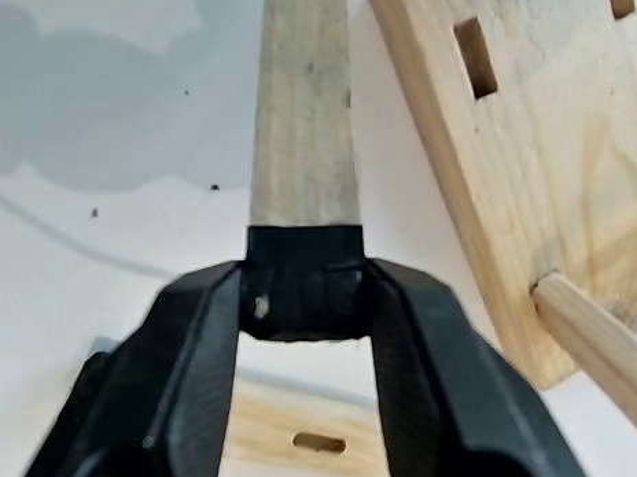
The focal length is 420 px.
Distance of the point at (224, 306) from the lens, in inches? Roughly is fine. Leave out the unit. 3
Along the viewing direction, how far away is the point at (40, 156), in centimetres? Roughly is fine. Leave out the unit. 18
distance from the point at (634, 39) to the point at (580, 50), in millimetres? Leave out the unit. 34
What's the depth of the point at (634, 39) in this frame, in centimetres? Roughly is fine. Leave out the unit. 23
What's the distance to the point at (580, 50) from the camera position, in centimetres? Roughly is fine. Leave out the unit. 22
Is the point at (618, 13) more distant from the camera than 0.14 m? yes
